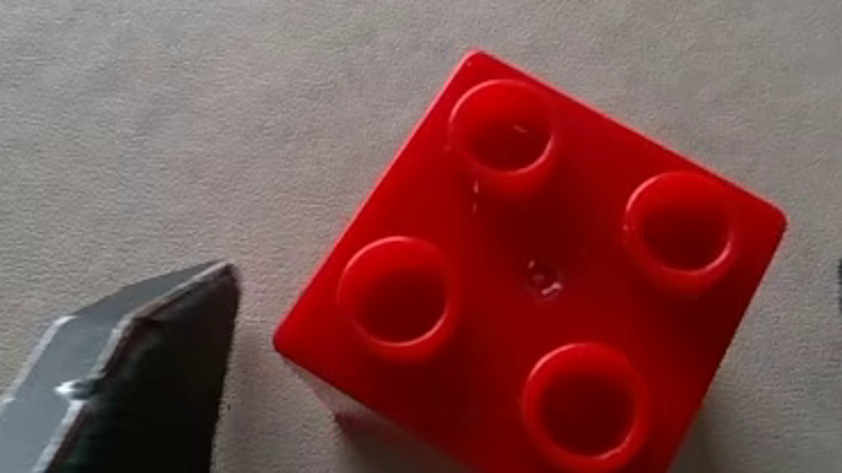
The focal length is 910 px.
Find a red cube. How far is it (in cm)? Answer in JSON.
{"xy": [529, 305], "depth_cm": 8.1}
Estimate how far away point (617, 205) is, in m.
0.085
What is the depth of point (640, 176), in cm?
8.6
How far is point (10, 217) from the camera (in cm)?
11.0
